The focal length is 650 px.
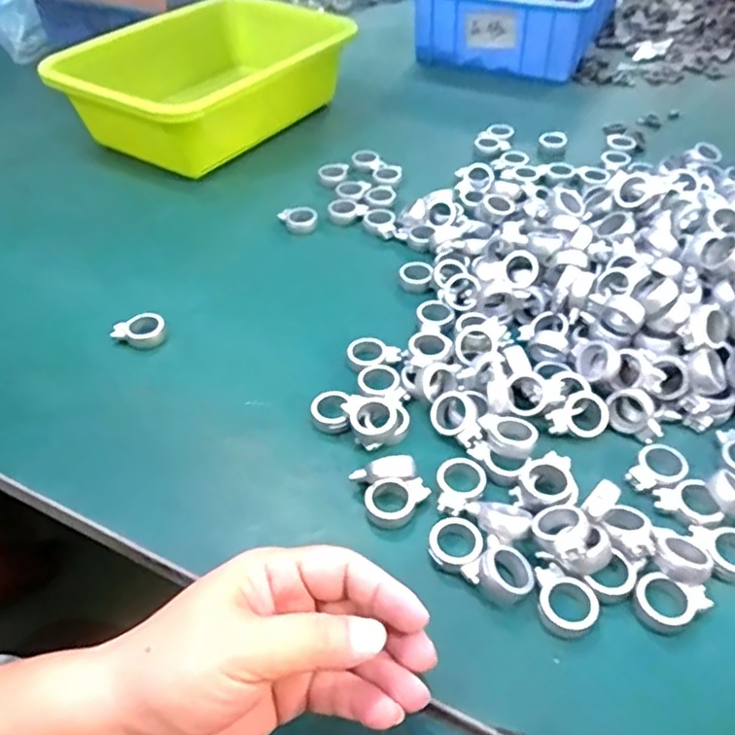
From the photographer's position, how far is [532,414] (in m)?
0.370

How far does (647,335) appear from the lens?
1.274ft

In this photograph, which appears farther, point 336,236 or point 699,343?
point 336,236

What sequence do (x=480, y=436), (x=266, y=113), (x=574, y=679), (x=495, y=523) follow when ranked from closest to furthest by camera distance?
(x=574, y=679) < (x=495, y=523) < (x=480, y=436) < (x=266, y=113)

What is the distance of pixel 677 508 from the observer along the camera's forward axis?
1.083ft

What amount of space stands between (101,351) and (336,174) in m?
0.264

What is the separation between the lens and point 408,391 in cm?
39.4

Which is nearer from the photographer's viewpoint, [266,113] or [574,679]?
[574,679]

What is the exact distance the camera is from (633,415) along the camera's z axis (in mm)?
376

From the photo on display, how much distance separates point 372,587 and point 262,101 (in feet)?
1.543

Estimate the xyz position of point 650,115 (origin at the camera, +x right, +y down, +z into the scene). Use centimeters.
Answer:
(29.3, -26.1, 67.5)

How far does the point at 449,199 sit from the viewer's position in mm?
532

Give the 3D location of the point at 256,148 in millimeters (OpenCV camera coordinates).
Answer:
(-107, -211, 633)

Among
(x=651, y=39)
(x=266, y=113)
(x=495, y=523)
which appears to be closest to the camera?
(x=495, y=523)

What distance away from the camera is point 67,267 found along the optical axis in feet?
1.601

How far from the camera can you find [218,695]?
0.224 m

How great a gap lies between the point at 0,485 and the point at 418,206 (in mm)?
354

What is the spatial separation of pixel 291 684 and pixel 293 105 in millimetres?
549

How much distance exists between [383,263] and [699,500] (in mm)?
294

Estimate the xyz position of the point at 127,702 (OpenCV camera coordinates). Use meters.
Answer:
(-0.086, 0.120, 0.231)

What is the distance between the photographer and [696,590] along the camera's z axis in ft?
0.973

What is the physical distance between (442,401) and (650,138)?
16.74 inches
